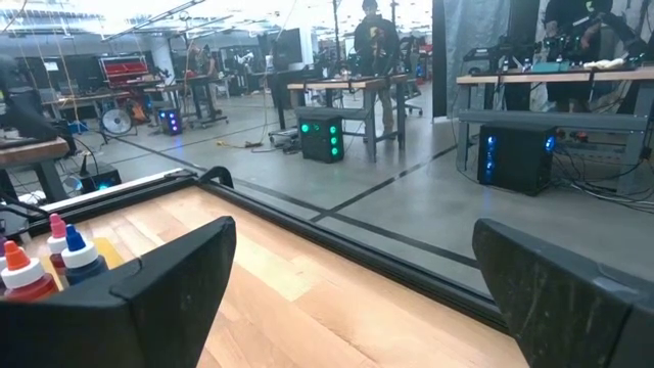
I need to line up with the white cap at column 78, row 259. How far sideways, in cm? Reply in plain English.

The lateral move that lines the hand up with the white cap at column 78, row 259 is 25.4 cm left.

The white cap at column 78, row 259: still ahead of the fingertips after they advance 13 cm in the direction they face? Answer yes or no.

Yes.

